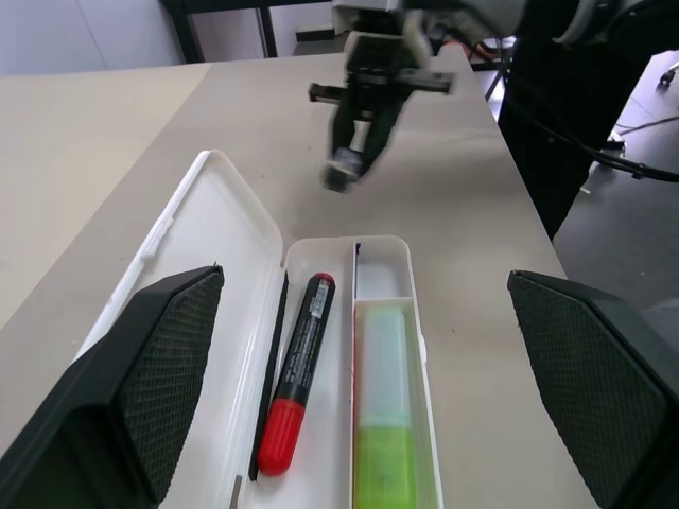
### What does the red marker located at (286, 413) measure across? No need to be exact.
2 cm.

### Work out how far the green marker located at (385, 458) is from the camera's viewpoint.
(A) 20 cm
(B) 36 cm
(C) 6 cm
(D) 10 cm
(A) 20 cm

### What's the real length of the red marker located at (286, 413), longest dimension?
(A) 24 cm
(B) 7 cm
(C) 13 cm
(C) 13 cm

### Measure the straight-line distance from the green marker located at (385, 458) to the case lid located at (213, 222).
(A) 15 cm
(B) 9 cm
(A) 15 cm

